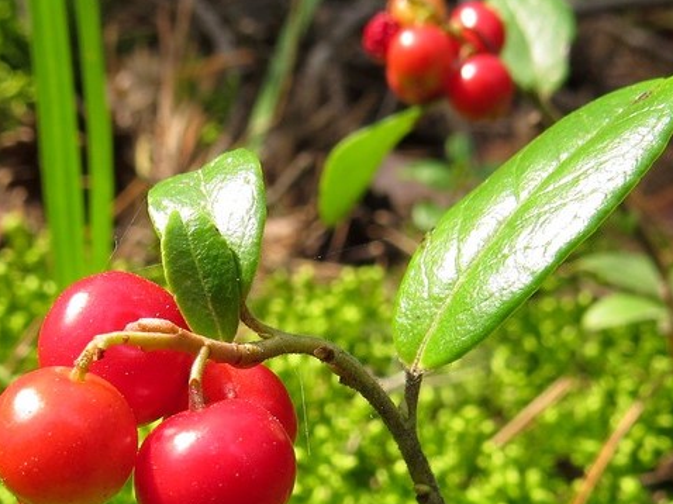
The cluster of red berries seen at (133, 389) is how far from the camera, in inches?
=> ~3.2 inches
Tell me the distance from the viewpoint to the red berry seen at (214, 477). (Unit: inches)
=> ~2.9 inches
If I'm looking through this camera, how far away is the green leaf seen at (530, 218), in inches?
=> ~3.3 inches
